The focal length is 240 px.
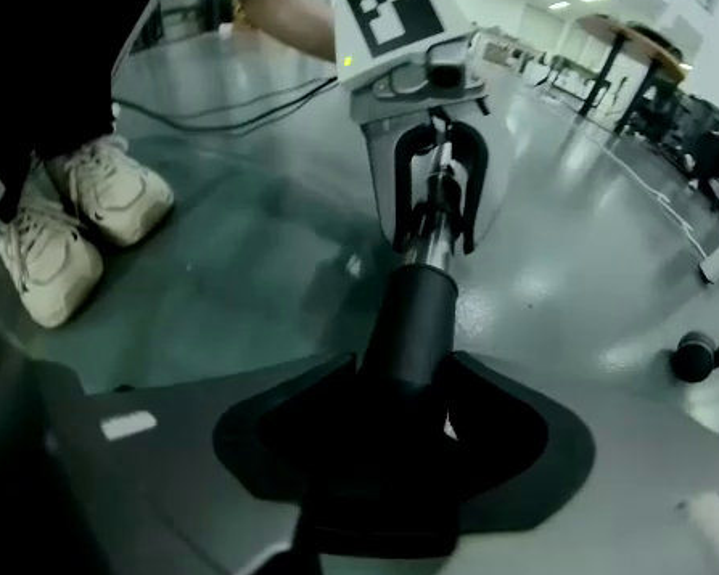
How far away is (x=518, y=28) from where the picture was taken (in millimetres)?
3868

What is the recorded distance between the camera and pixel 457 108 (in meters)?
0.14

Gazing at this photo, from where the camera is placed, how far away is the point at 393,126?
162 mm

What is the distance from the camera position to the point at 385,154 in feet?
0.57

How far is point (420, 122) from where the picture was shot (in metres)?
0.15

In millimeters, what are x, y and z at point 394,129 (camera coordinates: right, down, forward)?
(24, -122, 162)

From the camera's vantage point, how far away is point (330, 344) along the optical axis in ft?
0.72

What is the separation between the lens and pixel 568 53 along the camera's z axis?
12.202ft

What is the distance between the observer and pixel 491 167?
0.519ft

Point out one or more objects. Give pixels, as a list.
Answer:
- black nozzle (417,318)
